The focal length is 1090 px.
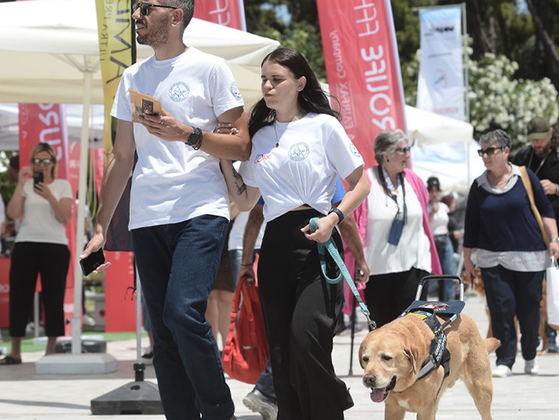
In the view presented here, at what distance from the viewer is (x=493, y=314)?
8165mm

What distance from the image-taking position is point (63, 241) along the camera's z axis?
9.79m

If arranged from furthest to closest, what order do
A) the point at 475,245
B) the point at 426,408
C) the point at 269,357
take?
the point at 475,245 → the point at 269,357 → the point at 426,408

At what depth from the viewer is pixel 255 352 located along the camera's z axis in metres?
5.16

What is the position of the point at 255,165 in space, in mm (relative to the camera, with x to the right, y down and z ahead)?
(-105, -195, 4762)

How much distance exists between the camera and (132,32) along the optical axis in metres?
7.11

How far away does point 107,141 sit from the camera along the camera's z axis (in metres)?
6.92

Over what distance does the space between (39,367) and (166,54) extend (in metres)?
5.20

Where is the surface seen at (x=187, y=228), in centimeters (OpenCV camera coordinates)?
(-38, 8, 457)

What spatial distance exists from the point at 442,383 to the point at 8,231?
33.3 ft

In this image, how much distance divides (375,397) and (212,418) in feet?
2.78

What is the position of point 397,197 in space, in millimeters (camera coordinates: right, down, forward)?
(805, -86, 7405)

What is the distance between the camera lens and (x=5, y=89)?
10.1 meters

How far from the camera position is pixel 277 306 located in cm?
469

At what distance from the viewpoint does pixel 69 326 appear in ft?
43.5

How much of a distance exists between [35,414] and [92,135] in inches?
291

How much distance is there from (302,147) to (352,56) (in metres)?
6.81

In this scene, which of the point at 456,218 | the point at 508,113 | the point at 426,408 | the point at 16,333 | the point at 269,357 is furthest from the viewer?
the point at 508,113

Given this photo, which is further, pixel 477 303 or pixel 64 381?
pixel 477 303

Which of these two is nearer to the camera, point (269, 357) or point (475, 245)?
point (269, 357)

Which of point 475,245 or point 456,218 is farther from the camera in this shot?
point 456,218

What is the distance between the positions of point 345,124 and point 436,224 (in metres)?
4.35

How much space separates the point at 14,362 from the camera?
10090 millimetres
